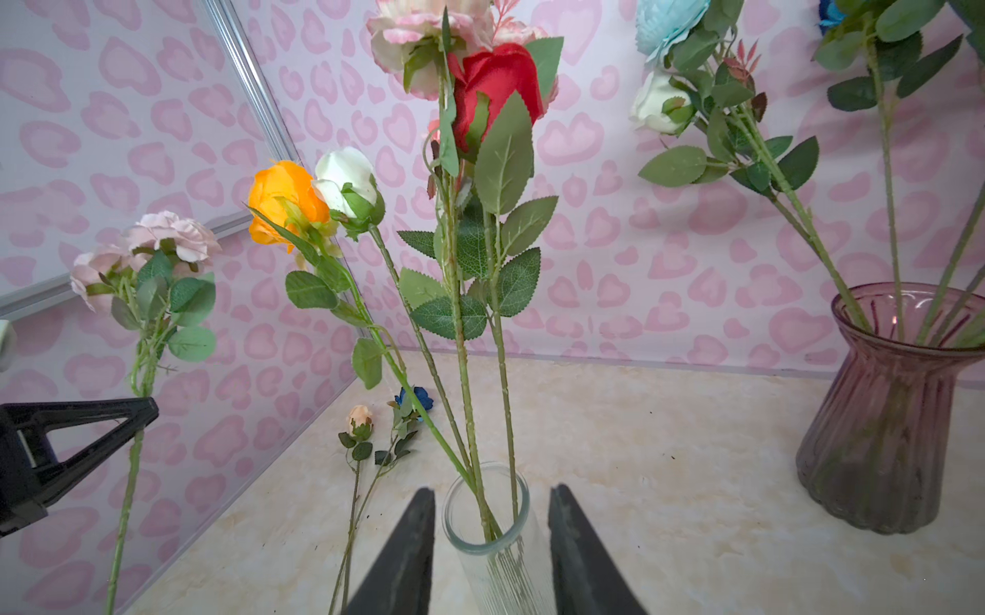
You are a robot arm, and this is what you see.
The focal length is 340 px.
Moving straight along its axis, the tool tip reaches the level of the blue rose @ column 658, row 24 after 29.8cm.
With the gripper as reference, the blue rose @ column 658, row 24 sits to the right.
Straight-line range from the fingertips to the orange rose @ column 285, row 180: 28.2cm.
